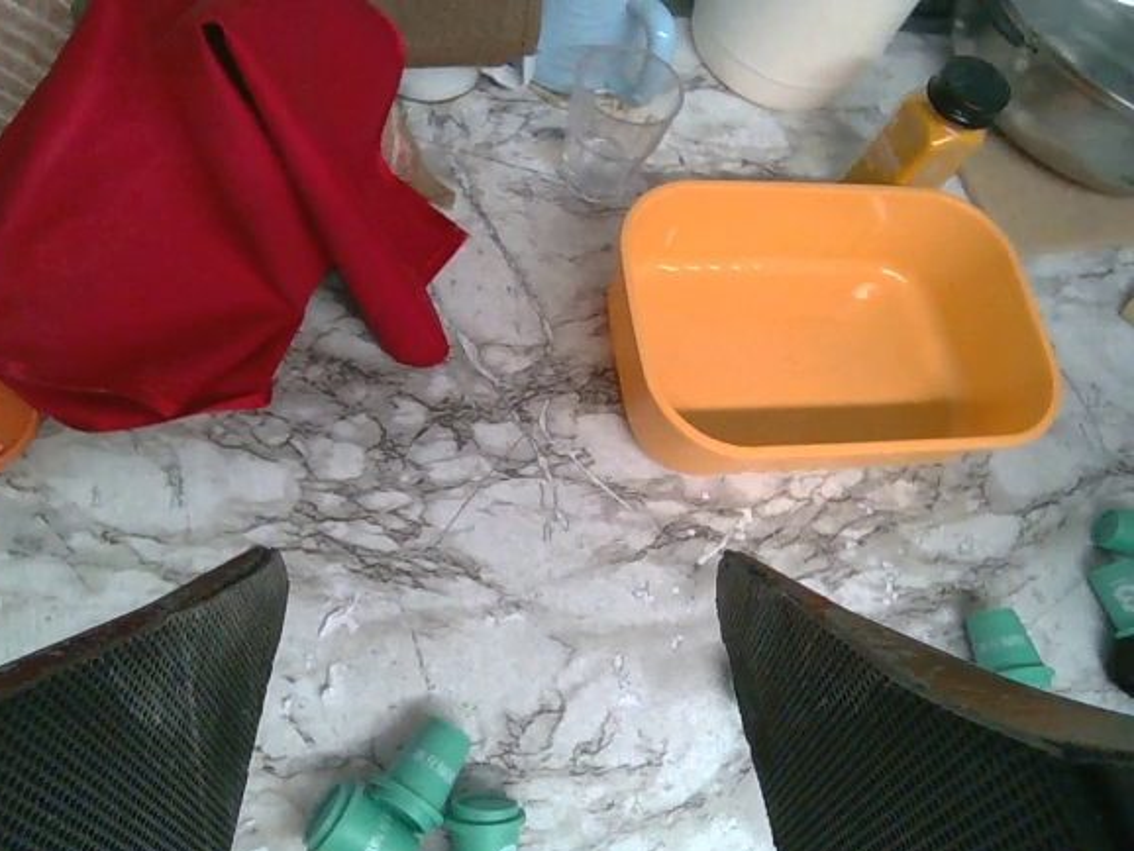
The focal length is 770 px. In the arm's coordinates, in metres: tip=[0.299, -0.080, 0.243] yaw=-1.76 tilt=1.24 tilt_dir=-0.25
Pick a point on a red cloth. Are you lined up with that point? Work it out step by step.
Red cloth: at (146, 234)
Where the gripper would land if lowered straight down: (405, 682)
Error right in the image ~ -0.139 m
Error up in the image ~ 0.205 m
Image right, in the arm's axes = (cos(yaw), sin(yaw)) = (cos(-1.76), sin(-1.76)) = (-0.188, -0.982)
Image up, in the arm's axes = (-sin(yaw), cos(yaw)) = (0.982, -0.188)
Move = error right * image right + error up * image up = -0.139 * (-0.188, -0.982) + 0.205 * (0.982, -0.188) = (0.227, 0.098) m
Goal = tip + move = (0.299, -0.080) + (0.227, 0.098) = (0.526, 0.018) m
Length of the move = sqrt(0.227**2 + 0.098**2) = 0.247 m
Lined up (within 0.02 m)? 0.247 >= 0.02, so no
